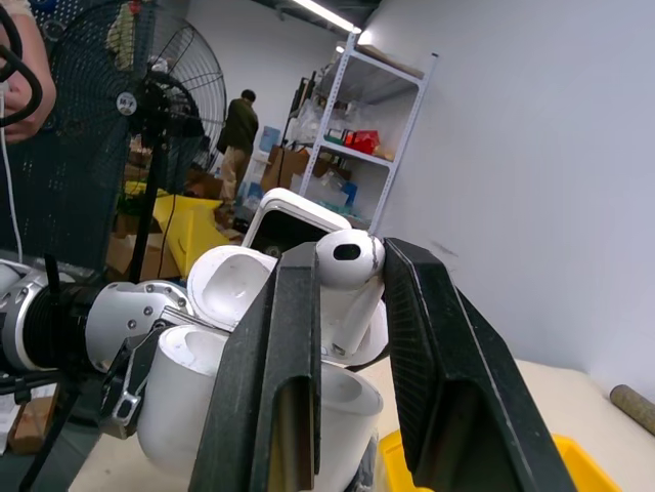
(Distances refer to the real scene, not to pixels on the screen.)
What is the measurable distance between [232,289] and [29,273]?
0.189 meters

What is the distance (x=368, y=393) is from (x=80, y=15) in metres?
1.263

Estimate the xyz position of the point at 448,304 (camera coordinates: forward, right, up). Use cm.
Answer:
(6.9, 2.2, -1.0)

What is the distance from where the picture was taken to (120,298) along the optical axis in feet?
0.796

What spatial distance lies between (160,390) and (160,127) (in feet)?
3.400

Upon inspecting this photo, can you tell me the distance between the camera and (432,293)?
71 millimetres

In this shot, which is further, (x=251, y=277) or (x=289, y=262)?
(x=251, y=277)

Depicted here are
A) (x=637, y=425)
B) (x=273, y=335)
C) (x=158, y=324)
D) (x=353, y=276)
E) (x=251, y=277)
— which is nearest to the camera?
(x=273, y=335)

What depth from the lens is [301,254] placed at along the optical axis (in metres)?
0.090

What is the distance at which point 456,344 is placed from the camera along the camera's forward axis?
6.3cm

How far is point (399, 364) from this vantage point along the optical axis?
3.01 inches

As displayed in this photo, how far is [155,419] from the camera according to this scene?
102mm

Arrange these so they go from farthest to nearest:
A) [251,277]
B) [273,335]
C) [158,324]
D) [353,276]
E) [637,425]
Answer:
[637,425]
[158,324]
[251,277]
[353,276]
[273,335]

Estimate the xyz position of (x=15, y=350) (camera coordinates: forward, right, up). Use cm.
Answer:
(23.9, -18.6, -6.4)

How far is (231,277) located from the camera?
165 mm

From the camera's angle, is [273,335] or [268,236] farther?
[268,236]

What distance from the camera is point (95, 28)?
102.4 cm

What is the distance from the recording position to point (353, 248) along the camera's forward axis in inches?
3.93

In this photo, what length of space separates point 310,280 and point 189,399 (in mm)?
49

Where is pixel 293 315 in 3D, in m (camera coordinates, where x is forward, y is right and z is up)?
(0.067, -0.005, -0.012)

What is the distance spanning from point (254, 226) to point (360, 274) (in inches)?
3.32

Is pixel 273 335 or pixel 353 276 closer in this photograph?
pixel 273 335

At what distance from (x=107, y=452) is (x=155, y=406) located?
240 mm
